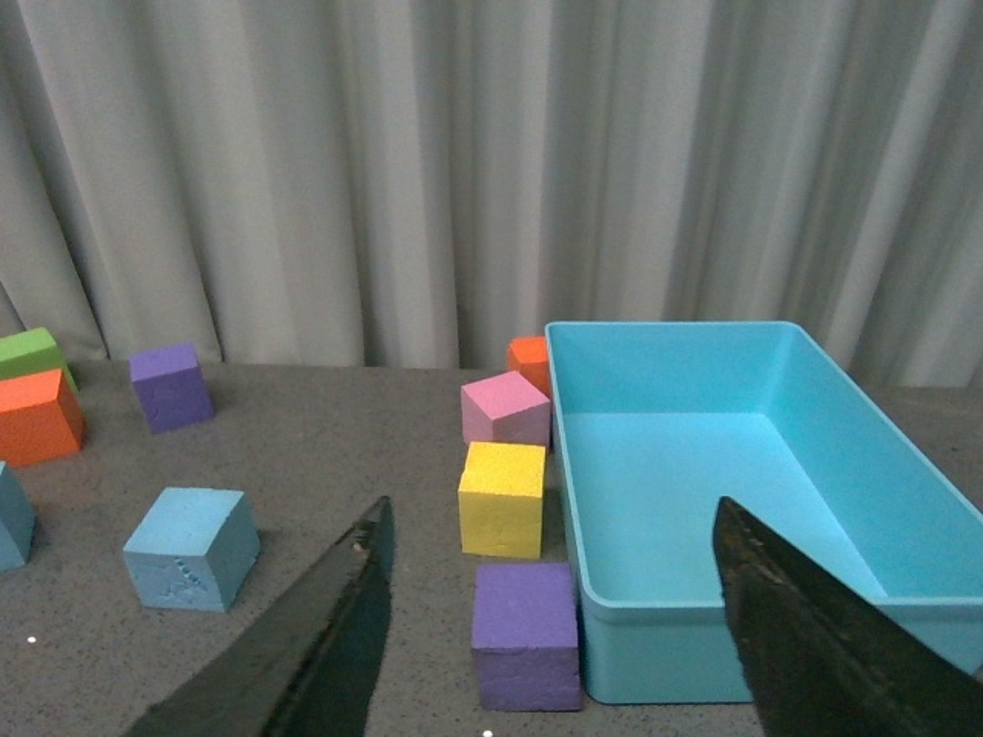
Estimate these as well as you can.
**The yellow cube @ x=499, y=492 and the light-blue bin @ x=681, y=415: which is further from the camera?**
the light-blue bin

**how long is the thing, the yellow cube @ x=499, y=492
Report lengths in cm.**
around 8.3cm

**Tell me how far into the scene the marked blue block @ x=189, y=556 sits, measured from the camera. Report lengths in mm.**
around 391mm

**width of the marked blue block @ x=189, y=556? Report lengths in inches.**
around 3.6in

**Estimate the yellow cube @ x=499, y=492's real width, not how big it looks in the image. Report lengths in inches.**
around 2.3in

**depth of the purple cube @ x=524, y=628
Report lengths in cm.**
around 34.0cm

